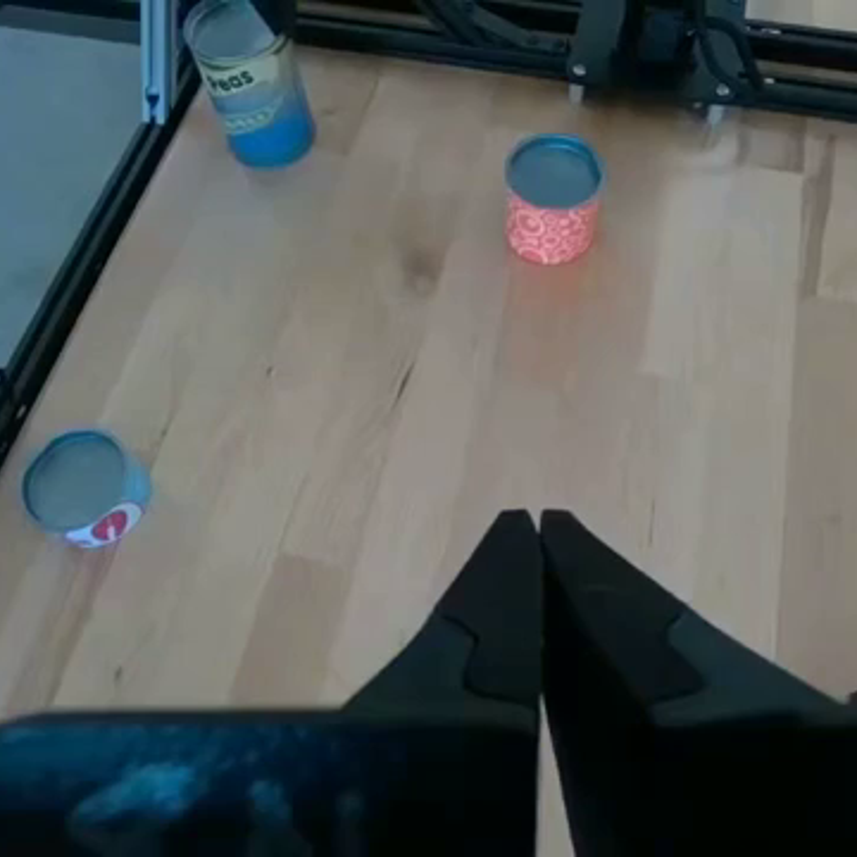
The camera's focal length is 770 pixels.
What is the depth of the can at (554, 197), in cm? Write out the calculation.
Real span ≈ 8.3 cm
Endpoints: (554, 134), (554, 263)
Span in pixels = 263 - 134 = 129 px
Depth = focal length * real span / span in pixels = 770 * 8.3 / 129 = 49.5 cm
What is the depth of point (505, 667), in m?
0.06
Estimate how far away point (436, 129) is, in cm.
59.0
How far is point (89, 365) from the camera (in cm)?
51.0
